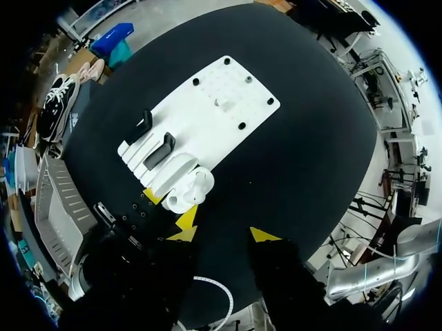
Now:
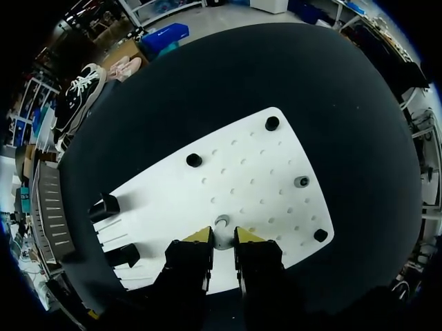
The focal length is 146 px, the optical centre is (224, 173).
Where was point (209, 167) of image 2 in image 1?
[203, 83]
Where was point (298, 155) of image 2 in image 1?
[242, 71]
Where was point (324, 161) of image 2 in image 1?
[258, 72]
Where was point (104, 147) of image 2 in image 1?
[124, 103]
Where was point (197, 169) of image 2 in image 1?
[197, 86]
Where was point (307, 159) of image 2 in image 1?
[248, 71]
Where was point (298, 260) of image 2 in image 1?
[265, 116]
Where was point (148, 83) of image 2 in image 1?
[147, 60]
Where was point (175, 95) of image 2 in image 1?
[171, 61]
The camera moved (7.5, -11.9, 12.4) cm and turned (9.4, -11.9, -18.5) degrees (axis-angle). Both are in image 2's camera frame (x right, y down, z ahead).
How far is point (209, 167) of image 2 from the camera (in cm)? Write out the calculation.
Match in image 1: (203, 83)
Lens distortion: too large to triangulate
Depth ≈ 13.5 cm
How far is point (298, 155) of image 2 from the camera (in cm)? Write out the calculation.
Match in image 1: (242, 71)
Lens distortion: too large to triangulate
Depth ≈ 12.7 cm
